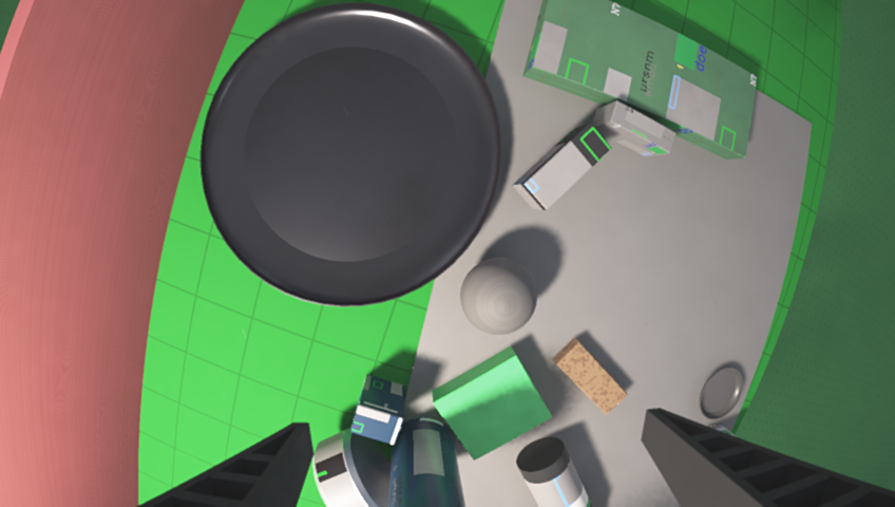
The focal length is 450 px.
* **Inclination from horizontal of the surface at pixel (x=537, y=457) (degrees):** 90
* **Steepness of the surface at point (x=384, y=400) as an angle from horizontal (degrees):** 90
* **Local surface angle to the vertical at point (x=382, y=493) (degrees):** 0
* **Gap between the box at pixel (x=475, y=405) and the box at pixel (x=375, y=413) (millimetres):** 22
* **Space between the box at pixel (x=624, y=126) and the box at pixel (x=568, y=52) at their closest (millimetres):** 5
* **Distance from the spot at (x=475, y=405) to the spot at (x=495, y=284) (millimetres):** 107
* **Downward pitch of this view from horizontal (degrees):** 82
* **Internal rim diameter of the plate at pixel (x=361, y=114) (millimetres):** 232
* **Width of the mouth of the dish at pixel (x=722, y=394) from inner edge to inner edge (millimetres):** 55
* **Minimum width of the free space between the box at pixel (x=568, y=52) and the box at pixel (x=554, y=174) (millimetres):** 29
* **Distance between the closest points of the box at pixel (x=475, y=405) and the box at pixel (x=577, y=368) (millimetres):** 25
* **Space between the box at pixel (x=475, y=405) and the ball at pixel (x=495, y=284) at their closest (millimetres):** 23
